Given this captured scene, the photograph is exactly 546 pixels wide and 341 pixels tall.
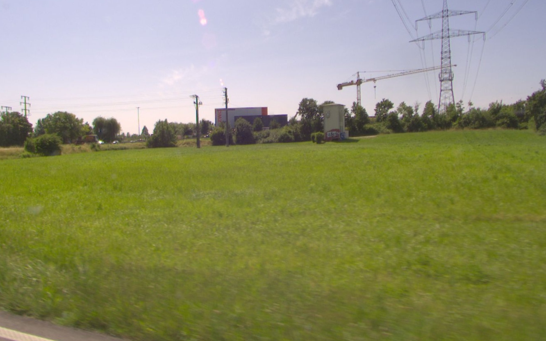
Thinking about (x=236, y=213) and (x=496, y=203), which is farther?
(x=496, y=203)

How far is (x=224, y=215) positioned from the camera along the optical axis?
10.5 metres

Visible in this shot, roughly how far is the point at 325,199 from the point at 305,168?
516 inches

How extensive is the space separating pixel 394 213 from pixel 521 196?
16.3 ft

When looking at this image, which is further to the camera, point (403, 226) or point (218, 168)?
point (218, 168)

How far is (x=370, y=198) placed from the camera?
1353 centimetres

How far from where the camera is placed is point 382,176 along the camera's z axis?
71.0ft

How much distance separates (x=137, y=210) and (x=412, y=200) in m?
8.36

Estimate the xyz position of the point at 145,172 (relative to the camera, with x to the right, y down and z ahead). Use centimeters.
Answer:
(-848, 16, 2606)

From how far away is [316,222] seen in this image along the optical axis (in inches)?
385

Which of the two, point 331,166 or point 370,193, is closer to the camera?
point 370,193

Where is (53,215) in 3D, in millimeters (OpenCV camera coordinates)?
(-5979, 1205, 10574)

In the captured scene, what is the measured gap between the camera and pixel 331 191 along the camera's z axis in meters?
15.8

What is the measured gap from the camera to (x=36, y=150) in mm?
74541

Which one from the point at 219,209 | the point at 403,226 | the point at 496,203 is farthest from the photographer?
the point at 496,203

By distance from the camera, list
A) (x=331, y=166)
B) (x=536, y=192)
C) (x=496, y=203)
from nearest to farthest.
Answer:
1. (x=496, y=203)
2. (x=536, y=192)
3. (x=331, y=166)

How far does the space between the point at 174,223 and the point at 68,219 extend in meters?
2.94

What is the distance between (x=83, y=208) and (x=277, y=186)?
7.99 metres

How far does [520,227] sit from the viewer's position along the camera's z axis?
9.21 m

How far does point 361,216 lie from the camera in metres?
10.7

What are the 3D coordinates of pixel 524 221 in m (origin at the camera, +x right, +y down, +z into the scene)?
(5.83, 1.13, 10.03)

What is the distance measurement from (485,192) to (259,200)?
314 inches

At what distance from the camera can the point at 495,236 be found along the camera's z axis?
8.55 meters
